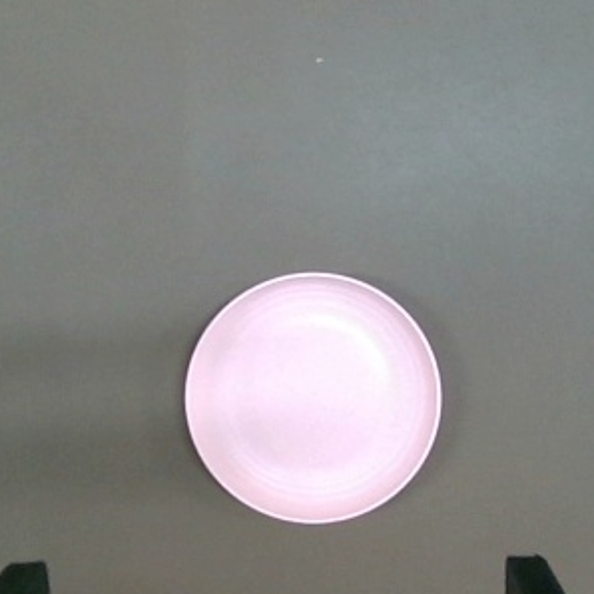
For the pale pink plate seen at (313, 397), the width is 0.198 m.
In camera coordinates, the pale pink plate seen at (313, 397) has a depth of 0.607 m.
